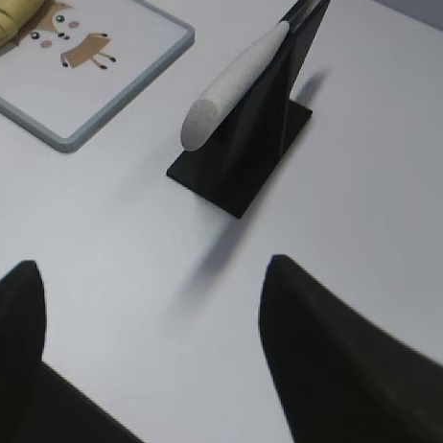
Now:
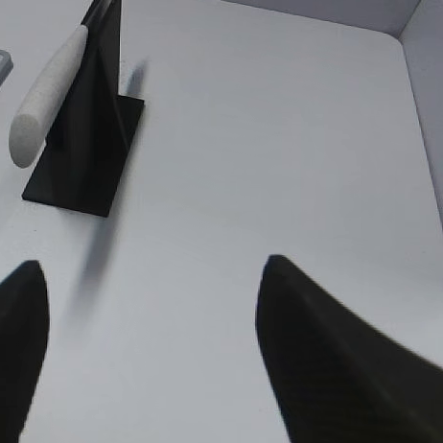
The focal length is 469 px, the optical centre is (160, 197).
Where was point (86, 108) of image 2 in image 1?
[258, 106]
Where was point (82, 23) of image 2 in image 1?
[285, 18]
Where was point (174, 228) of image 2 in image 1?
[304, 252]
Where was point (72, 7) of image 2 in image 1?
out of view
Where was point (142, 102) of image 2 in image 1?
[310, 112]
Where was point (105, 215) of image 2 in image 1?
[239, 216]
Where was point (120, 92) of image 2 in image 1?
[291, 97]
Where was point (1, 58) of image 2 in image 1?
[186, 32]
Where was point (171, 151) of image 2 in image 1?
[325, 172]
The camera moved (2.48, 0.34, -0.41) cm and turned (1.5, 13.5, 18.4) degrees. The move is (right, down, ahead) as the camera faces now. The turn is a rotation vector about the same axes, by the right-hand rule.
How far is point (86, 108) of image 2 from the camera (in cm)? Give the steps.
In image 1: (258, 106)
Lens distortion: small
Without the rotation = (258, 106) rotated by (-1.5, -13.5, -18.4) degrees = (117, 111)
Shift in x = 117 - 86 = 31 px
Pixels from centre = 117 - 160 = -43 px
Depth = (focal length * move right - pixels from centre * move ahead) / shift = (469 * 2.48 - (-43) * (-0.41)) / 31 = (1163.12 - 17.63) / 31 = 1145.49 / 31 = 37.0 cm
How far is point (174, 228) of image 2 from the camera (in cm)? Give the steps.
In image 1: (304, 252)
Lens distortion: small
Without the rotation = (304, 252) rotated by (-1.5, -13.5, -18.4) degrees = (203, 232)
Shift in x = 203 - 174 = 29 px
Pixels from centre = 203 - 160 = 43 px
Depth = (focal length * move right - pixels from centre * move ahead) / shift = (469 * 2.48 - 43 * (-0.41)) / 29 = (1163.12 - (-17.63)) / 29 = 1180.75 / 29 = 40.7 cm
